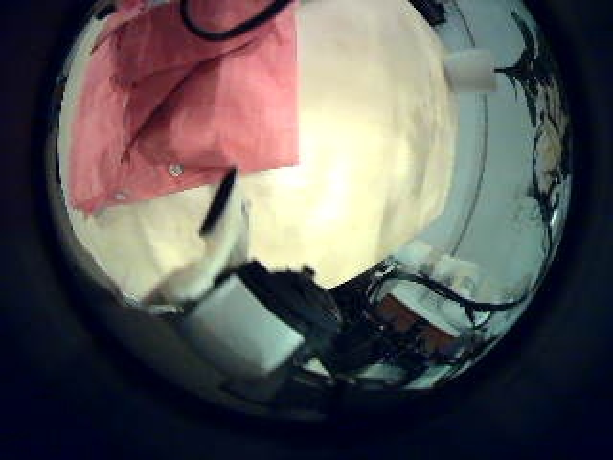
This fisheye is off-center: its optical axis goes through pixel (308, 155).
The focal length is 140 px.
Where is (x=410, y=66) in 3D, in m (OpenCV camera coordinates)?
(0.218, -0.191, 0.236)

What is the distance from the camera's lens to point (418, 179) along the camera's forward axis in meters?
0.299

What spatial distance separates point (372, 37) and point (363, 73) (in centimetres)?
8.2

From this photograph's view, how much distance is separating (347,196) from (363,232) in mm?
96

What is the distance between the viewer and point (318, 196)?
0.576 ft

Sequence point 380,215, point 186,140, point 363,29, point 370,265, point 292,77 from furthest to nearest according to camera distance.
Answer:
1. point 370,265
2. point 380,215
3. point 363,29
4. point 292,77
5. point 186,140

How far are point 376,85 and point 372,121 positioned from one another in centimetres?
5.8

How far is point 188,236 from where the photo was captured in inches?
4.45

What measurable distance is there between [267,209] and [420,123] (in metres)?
0.346

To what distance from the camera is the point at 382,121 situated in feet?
0.683

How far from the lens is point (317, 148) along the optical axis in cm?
16.5

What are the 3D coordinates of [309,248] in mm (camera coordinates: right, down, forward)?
(1, 131, 183)

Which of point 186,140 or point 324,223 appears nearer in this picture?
point 186,140

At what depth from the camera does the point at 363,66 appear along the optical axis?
0.178 meters

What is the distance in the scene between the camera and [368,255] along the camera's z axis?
25.7cm

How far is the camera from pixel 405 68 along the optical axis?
0.226 metres

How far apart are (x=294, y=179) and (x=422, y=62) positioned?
0.415 meters

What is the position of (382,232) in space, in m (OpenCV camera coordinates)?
(0.154, 0.163, 0.261)

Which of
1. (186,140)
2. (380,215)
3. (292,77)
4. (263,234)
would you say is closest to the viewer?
(186,140)

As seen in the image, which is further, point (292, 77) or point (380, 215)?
point (380, 215)

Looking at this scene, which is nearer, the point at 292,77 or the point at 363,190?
the point at 292,77

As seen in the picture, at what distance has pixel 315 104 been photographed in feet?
0.512

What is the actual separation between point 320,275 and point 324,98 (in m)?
0.276
